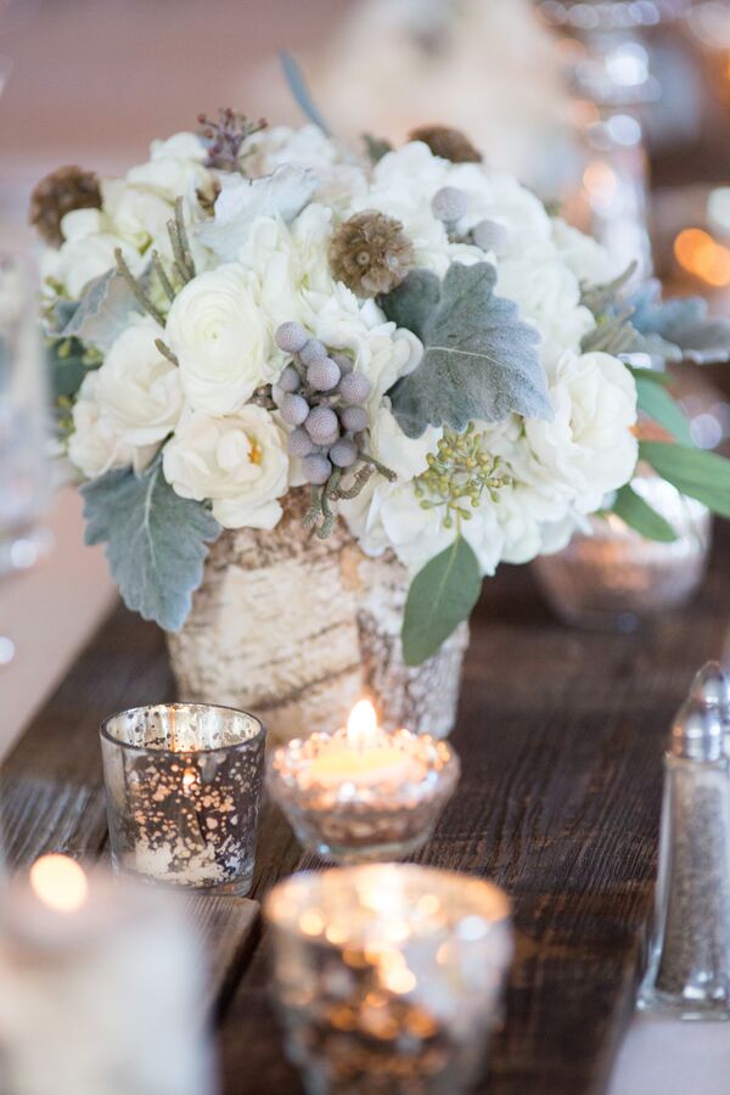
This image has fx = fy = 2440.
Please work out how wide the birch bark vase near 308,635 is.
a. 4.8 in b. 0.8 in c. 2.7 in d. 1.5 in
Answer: a.
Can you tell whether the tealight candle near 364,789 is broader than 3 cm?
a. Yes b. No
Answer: a.
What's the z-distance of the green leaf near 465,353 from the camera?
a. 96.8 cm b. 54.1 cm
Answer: a.
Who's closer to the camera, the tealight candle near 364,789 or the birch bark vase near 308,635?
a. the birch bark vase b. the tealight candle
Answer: b.
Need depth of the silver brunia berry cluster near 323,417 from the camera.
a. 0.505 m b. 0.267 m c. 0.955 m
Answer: c.
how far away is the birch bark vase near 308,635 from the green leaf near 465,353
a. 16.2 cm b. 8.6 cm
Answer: a.
